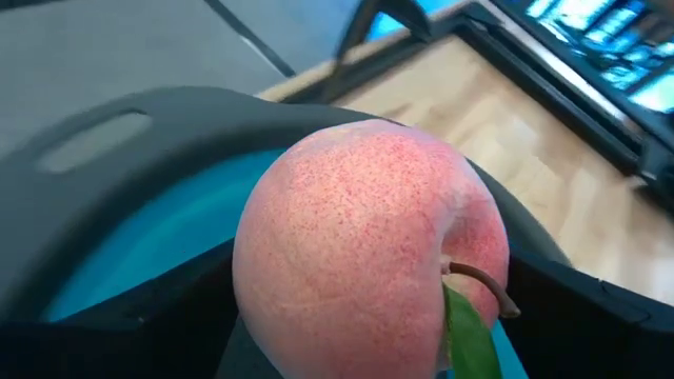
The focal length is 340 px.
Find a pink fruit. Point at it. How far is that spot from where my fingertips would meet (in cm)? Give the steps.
Where the fingertips would meet: at (371, 252), depth ≈ 11.0 cm
Pink fruit: at (371, 201), depth ≈ 7.3 cm
Ahead = object depth - fingertip depth = 7.3 - 11.0 = -3.7 cm
Right of the fingertips ≈ -0.3 cm
Down from the fingertips ≈ -1.7 cm
Total distance = √(ahead² + right² + down²) = √((-3.7)² + (-0.3)² + (-1.7)²) = 4.1 cm
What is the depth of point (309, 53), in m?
1.625
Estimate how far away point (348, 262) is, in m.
0.069
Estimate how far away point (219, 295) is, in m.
0.083
